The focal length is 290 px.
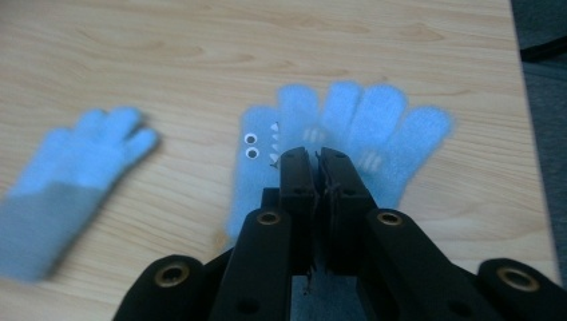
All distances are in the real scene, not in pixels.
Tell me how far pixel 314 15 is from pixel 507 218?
0.772 feet

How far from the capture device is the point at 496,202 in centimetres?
18.5

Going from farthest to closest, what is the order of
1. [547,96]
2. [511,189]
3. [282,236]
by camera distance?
1. [547,96]
2. [511,189]
3. [282,236]

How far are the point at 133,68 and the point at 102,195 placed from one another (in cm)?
12.8

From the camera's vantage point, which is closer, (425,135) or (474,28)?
(425,135)

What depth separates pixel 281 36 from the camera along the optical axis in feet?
0.90

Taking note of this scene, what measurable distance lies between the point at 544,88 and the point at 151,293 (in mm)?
1292

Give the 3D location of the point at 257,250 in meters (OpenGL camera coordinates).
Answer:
(-0.006, -0.020, -0.064)

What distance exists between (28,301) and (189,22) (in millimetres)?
259

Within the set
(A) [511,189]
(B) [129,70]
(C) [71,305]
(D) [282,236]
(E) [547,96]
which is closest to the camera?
(D) [282,236]

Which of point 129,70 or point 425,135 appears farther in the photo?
point 129,70

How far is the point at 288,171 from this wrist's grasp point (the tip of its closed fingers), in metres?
0.01

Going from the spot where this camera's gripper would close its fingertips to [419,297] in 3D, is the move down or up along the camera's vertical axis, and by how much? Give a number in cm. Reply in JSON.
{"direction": "down", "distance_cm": 1.8}

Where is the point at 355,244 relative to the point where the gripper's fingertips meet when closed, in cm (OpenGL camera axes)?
(1.2, -1.7, 2.9)

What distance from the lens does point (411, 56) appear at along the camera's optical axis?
0.827 ft

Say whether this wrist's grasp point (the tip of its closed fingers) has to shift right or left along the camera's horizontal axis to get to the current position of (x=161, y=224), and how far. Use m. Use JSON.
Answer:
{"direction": "left", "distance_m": 0.088}

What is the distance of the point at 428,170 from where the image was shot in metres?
0.20

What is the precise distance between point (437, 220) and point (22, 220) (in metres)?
0.26

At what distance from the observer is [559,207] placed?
0.76 m

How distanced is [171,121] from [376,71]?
174 mm

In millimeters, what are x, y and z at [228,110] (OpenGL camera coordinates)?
(-44, 40, -233)

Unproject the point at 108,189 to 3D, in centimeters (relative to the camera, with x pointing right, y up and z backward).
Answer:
(-12.2, -2.0, -20.3)

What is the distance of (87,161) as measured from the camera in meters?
0.20

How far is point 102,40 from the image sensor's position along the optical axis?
0.929 feet

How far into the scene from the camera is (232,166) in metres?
0.21

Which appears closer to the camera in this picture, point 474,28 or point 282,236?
point 282,236

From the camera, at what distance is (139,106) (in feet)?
0.79
